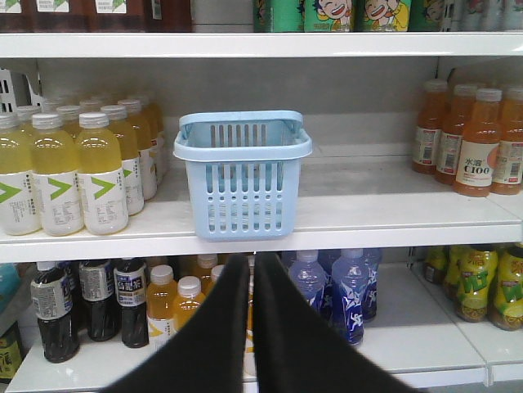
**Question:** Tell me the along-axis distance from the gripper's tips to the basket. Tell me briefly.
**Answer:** 414 millimetres from the fingertips.

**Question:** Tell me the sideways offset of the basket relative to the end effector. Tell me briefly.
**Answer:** Estimate: 5 millimetres left.

